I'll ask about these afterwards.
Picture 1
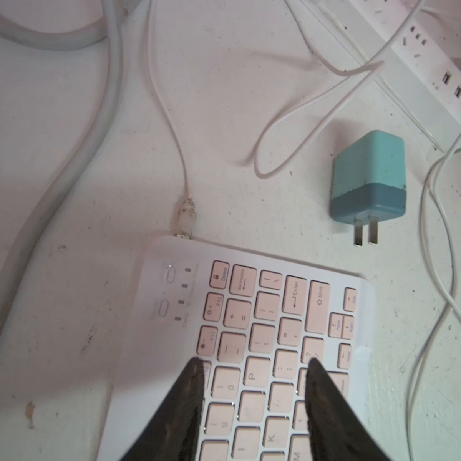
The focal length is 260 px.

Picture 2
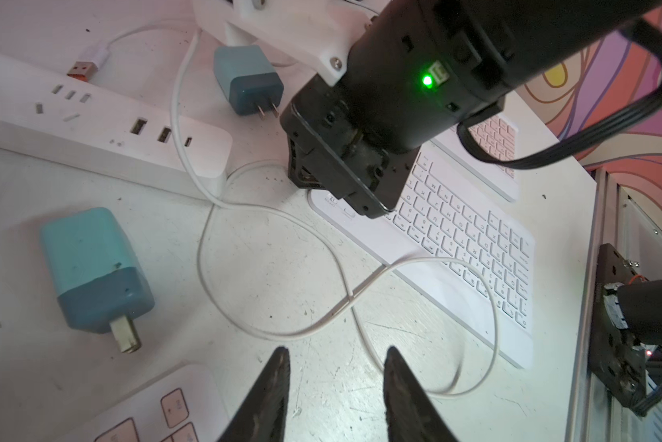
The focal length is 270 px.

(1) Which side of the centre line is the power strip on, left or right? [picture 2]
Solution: Left.
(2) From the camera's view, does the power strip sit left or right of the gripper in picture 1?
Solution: Right.
